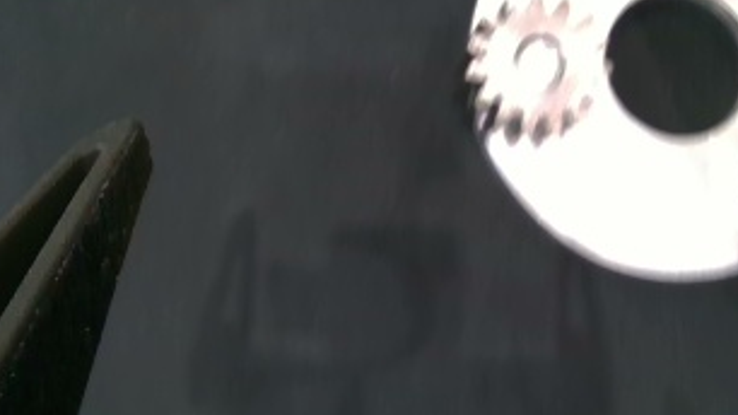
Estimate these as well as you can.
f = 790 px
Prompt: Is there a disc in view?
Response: yes

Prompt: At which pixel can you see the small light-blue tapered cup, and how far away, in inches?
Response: I don't see the small light-blue tapered cup anywhere in the frame.

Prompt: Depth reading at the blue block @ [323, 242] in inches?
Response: I can't tell, because I don't see any blue block.

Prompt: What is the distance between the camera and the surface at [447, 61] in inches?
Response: Its depth is about 10.2in.

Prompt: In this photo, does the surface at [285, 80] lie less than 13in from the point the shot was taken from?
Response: yes

